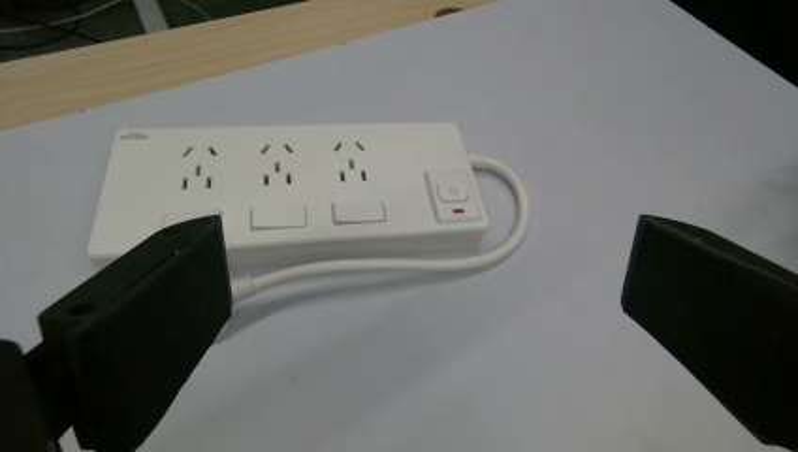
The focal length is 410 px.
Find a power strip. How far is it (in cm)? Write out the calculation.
Pixel: (322, 193)
Edge pixels: (101, 200), (477, 191)
Size in the image = sqrt((477 - 101)^2 + (200 - 191)^2) = 376 px
Real size ≈ 20.8 cm
Distance = focal length * real size / size in the image = 410 * 20.8 / 376 = 22.7 cm
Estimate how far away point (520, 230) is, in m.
0.26
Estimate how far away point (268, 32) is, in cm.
37.4
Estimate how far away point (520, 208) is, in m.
0.27
